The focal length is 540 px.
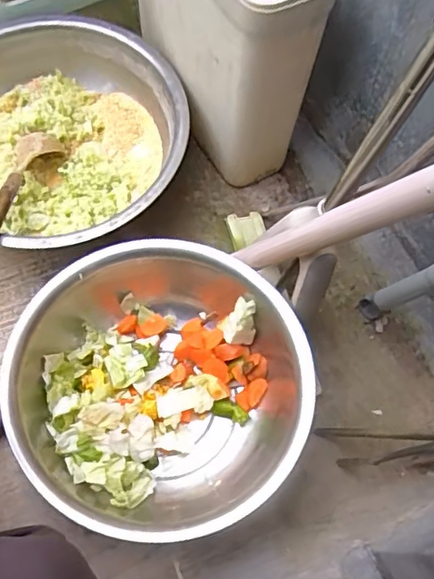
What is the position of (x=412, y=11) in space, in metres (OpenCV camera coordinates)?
(0.201, -0.286, 0.612)

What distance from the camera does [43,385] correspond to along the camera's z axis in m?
0.651

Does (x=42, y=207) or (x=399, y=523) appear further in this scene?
(x=42, y=207)

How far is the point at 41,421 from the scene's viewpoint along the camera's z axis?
25.25 inches

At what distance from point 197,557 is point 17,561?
323 mm

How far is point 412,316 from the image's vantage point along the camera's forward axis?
75.8 cm

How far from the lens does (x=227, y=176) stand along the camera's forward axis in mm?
835

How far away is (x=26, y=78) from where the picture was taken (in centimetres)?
85.9

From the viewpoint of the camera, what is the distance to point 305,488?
2.136 feet

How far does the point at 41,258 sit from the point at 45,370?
0.203 m

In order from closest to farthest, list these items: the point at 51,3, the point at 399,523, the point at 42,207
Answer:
the point at 399,523
the point at 42,207
the point at 51,3

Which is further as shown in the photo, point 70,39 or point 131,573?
point 70,39

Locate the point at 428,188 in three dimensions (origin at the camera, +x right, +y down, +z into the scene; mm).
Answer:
(155, -72, 419)

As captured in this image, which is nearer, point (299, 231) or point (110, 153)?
point (299, 231)

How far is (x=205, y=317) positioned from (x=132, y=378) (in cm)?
13.9

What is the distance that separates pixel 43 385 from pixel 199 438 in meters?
0.211

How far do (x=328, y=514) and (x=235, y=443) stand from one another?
140 mm

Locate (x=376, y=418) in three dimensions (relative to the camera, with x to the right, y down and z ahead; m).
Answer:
(0.209, 0.174, 0.711)

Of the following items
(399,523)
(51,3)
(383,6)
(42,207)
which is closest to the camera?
(399,523)

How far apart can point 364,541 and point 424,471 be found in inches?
5.85

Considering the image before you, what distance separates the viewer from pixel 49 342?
69.9cm

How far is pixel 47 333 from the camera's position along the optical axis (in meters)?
0.698

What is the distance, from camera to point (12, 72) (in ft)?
2.780
